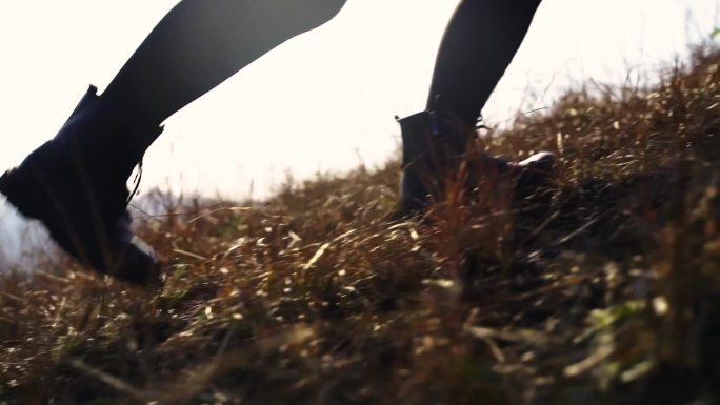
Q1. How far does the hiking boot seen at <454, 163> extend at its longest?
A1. 0.9 feet

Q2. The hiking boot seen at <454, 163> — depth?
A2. 7.2 feet

